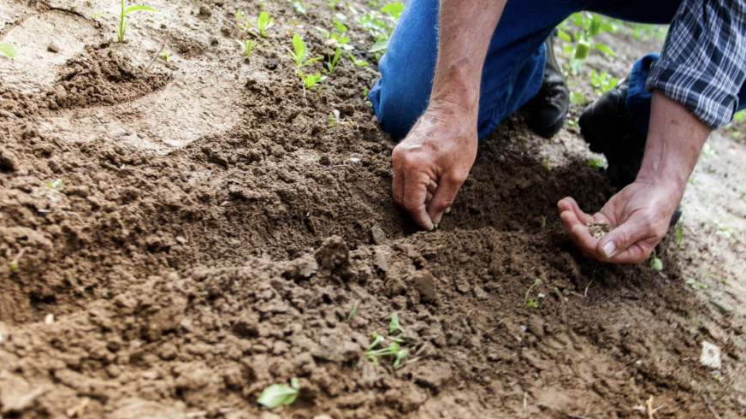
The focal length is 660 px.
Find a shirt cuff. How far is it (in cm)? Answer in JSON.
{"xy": [694, 91], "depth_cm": 73.6}
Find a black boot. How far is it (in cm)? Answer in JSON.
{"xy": [615, 137], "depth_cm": 91.8}
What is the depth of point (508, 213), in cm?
80.7
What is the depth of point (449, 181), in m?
0.693
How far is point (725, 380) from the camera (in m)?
0.676
